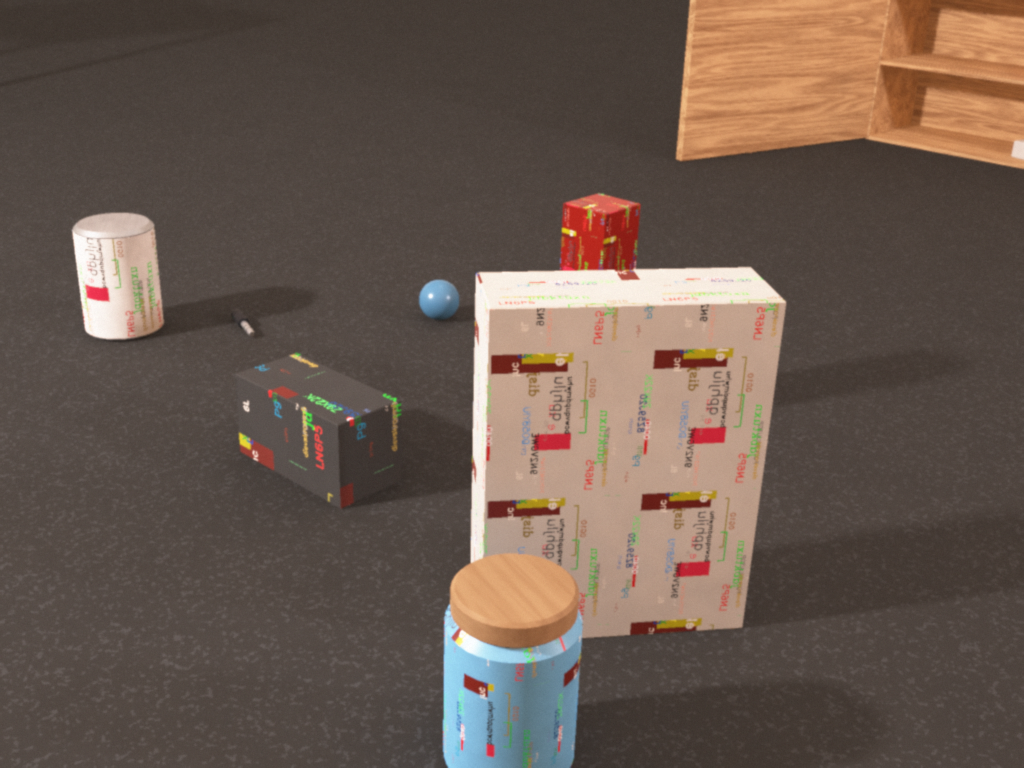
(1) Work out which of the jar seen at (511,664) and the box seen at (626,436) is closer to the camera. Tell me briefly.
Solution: The jar, it seems.
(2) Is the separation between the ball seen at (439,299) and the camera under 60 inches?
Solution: Yes
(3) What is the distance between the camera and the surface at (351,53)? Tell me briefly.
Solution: Depth: 109.9 inches.
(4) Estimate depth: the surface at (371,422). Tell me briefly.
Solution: 33.5 inches, roughly.
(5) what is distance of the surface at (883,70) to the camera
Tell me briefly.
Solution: About 80.5 inches.
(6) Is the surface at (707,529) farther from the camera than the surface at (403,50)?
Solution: No
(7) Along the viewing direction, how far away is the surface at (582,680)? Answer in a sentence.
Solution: The depth is 27.0 inches.
